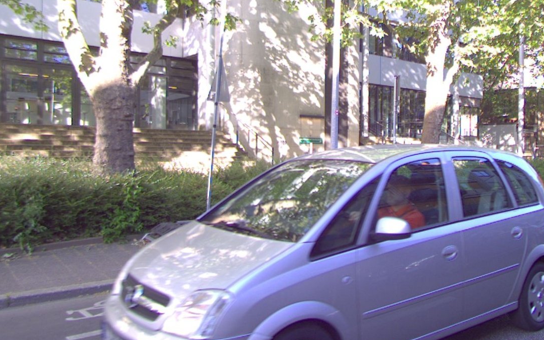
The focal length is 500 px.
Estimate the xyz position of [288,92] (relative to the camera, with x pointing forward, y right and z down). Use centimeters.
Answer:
(1984, 70, -300)

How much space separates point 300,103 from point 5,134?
33.7ft

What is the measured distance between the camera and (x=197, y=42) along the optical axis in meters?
21.3

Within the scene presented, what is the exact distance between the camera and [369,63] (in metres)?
29.0

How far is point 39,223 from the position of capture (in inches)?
317

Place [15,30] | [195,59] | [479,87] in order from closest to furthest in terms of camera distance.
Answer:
1. [15,30]
2. [195,59]
3. [479,87]

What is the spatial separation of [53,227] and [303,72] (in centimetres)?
1397

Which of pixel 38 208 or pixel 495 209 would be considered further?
pixel 38 208

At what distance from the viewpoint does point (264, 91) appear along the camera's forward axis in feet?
63.2

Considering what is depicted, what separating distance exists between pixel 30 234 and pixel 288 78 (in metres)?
13.6

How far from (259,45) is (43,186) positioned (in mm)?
12749

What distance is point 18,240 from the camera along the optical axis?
7.51 metres

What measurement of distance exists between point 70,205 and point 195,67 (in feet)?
52.6

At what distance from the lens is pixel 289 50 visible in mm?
19756

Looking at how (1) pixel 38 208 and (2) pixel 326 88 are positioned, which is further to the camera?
(2) pixel 326 88

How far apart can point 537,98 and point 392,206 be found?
43.1 meters

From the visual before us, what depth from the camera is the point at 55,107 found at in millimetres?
23167

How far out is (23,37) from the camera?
1927 cm

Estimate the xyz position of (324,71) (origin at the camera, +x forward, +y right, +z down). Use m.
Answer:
(20.80, 2.23, -4.00)

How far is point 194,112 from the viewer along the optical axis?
76.3 feet

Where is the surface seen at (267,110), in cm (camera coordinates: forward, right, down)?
(1933, -13, -223)

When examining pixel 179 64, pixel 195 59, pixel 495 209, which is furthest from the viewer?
pixel 179 64

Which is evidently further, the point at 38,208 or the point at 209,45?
the point at 209,45
